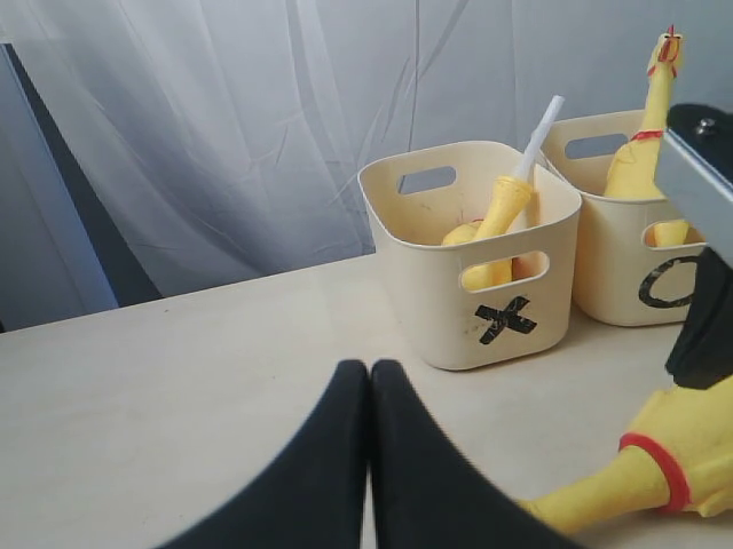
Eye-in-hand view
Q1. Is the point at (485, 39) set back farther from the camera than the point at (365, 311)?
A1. yes

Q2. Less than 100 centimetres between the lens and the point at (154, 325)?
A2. yes

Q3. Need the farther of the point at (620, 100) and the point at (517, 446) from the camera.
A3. Of the point at (620, 100) and the point at (517, 446), the more distant from the viewpoint is the point at (620, 100).

